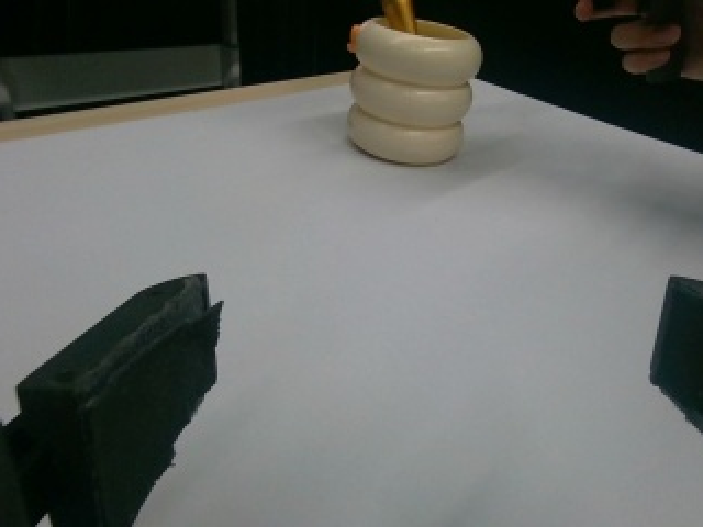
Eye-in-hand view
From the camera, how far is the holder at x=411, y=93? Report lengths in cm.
35.9
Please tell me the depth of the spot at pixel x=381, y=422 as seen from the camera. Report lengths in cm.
19.5
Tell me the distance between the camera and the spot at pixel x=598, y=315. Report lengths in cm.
26.4
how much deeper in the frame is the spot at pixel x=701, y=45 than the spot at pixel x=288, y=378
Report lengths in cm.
12.4
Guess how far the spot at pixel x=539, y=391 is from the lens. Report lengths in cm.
21.5
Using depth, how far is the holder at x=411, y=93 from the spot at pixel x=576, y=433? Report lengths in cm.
26.4
